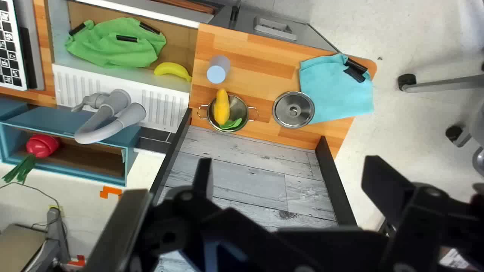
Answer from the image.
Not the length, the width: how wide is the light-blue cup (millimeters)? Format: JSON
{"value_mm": 41}
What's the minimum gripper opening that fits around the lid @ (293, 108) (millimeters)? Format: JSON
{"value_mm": 96}
